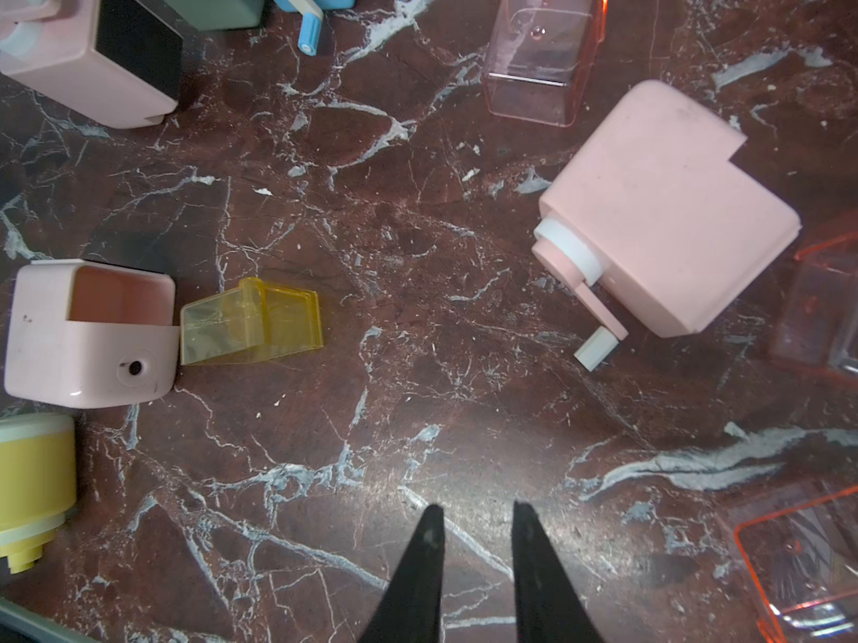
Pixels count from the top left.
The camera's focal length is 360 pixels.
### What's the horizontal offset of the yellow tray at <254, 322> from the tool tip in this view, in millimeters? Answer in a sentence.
To line the gripper up with the yellow tray at <254, 322>, it needs to move 111 mm left.

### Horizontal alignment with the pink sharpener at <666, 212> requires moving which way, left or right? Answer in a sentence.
To bring the tool in line with the pink sharpener at <666, 212>, nudge it right.

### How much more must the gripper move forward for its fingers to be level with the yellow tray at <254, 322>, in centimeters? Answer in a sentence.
The approach-axis offset between the TCP and the yellow tray at <254, 322> is 9.6 cm.

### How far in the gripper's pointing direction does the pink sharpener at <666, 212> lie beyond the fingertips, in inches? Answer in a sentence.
Looking down the gripper's axis, the fingertips are behind the pink sharpener at <666, 212> by 2.8 in.

